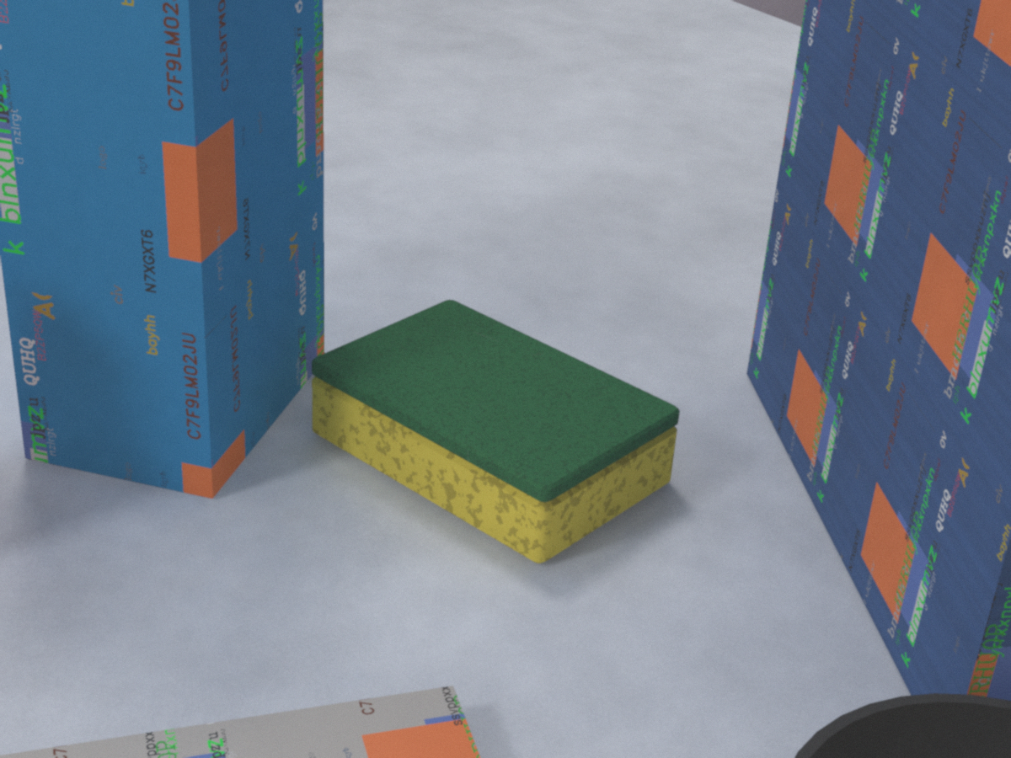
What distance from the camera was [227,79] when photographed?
0.421 meters

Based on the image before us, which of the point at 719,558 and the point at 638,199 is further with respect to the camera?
the point at 638,199

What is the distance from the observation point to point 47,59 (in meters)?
0.409

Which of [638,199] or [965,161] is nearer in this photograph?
[965,161]

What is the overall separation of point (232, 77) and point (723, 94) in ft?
1.484

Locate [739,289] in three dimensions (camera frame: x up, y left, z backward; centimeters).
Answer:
(3.7, -9.6, -61.7)

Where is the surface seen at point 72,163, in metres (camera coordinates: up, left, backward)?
(0.060, 0.122, -0.423)

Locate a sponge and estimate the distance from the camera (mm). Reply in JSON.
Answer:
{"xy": [494, 426], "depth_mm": 460}

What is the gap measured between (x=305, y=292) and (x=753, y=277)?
0.206 metres

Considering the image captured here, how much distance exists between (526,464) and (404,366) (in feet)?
0.218

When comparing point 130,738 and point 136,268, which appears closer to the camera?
point 130,738

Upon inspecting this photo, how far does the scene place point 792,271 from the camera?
0.501 metres

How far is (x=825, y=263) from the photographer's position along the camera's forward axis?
18.49 inches

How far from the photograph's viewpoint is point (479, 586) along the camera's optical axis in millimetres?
438

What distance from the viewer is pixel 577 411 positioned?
0.470 meters

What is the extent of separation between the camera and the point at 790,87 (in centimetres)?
84.3

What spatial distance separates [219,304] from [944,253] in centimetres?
20.6

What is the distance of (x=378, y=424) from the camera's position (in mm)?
475
